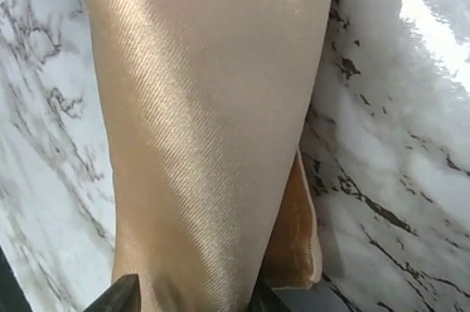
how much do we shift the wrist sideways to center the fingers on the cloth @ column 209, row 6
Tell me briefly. 0.006 meters right, approximately.
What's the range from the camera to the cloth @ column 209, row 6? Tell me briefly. 0.088 meters or so.
